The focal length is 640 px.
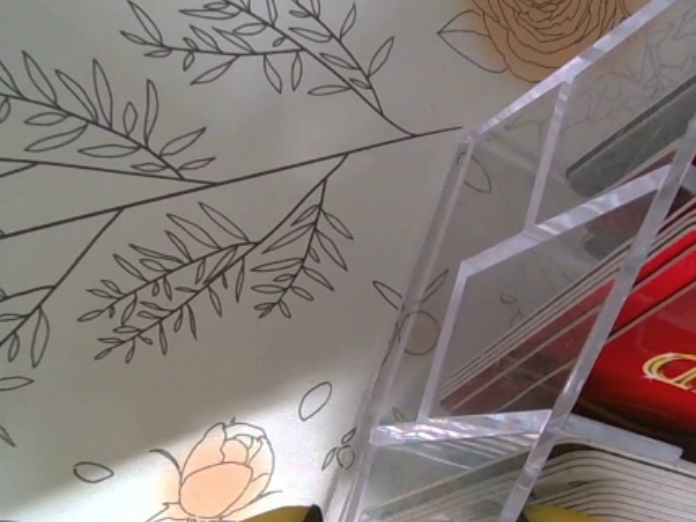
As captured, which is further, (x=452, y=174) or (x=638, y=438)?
(x=452, y=174)

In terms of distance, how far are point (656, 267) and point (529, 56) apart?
2.81 inches

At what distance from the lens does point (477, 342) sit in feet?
0.338

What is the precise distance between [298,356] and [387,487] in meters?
0.029

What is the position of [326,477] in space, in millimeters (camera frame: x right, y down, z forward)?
(-4, 42, 121)

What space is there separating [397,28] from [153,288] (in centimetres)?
6.5

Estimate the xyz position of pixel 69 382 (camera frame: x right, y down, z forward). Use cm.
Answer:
(-4.6, 2.0, 10.7)

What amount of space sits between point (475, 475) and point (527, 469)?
0.011 metres

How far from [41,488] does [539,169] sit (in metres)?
0.100

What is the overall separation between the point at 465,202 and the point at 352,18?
0.131 ft

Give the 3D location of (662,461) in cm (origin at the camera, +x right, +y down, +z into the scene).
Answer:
(4.2, 2.7, 7.9)

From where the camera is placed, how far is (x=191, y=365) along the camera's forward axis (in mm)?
113

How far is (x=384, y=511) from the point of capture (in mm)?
110

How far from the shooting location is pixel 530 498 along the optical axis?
0.268 feet

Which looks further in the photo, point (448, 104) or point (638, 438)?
point (448, 104)

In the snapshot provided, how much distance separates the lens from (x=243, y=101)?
113 mm

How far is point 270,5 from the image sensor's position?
11.4cm

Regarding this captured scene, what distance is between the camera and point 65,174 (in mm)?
106

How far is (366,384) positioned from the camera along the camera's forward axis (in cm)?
12.3

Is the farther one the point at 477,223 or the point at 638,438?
the point at 477,223

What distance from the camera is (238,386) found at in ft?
0.379
